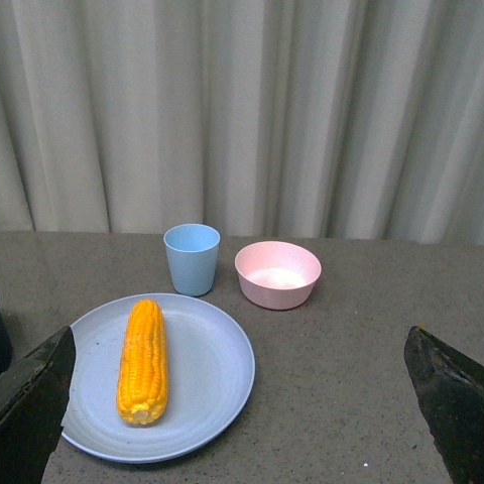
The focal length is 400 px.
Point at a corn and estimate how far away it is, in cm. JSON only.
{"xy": [141, 395], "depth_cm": 37.0}
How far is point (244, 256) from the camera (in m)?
0.598
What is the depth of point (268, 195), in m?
0.723
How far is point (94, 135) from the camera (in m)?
0.657
